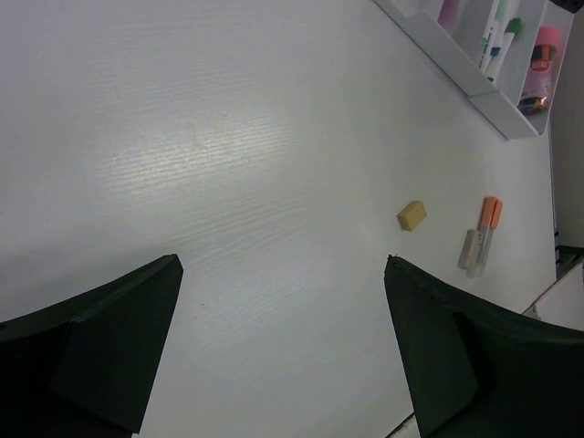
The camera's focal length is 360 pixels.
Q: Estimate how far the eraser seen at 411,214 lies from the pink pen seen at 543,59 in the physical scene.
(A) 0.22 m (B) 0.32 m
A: B
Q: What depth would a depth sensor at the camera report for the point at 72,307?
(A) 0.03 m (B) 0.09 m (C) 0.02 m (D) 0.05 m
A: B
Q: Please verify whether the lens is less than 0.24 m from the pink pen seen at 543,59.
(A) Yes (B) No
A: B
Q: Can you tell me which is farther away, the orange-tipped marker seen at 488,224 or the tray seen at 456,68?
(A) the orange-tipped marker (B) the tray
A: A
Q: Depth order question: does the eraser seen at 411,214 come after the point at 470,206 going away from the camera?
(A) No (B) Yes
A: A
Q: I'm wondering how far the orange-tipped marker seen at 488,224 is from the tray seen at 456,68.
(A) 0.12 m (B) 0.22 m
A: B
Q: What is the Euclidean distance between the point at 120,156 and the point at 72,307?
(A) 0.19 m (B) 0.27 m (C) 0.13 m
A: A
